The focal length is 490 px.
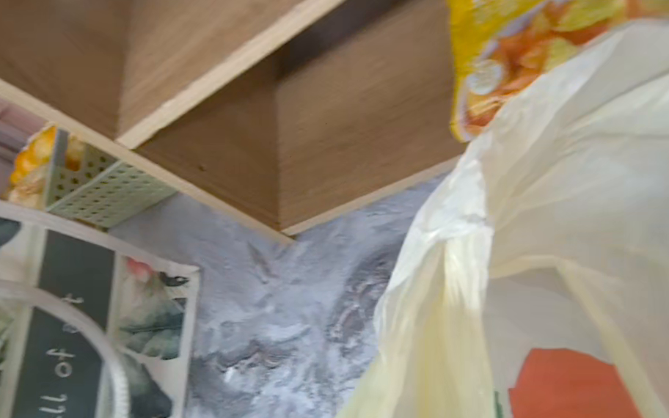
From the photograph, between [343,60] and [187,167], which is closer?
[187,167]

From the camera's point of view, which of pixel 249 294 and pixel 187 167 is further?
pixel 249 294

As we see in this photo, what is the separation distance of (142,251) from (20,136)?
0.520m

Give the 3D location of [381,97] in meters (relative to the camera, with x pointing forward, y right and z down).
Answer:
(0.383, 0.032, -0.077)

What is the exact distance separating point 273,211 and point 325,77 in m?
0.117

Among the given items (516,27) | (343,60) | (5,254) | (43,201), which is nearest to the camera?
(516,27)

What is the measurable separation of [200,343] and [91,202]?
0.221 m

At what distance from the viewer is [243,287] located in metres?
0.429

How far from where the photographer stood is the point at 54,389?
0.335 meters

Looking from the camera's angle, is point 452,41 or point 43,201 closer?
point 452,41

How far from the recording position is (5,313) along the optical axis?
0.327 metres

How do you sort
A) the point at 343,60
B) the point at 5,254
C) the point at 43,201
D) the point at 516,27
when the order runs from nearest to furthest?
the point at 516,27 < the point at 5,254 < the point at 343,60 < the point at 43,201

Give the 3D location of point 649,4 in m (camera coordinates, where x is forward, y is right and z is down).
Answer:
(0.265, 0.151, -0.092)

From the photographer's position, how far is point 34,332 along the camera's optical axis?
33.7 centimetres

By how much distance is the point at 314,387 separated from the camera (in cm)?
35.1

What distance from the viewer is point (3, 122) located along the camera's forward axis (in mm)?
752

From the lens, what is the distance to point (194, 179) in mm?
331

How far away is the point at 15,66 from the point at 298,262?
235 millimetres

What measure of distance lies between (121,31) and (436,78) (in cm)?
21.2

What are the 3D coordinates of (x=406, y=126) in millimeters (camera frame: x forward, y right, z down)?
(360, 48, -53)

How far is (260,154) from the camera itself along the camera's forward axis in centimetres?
40.7

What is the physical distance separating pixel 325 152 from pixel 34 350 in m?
0.261

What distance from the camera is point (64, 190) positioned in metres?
0.573
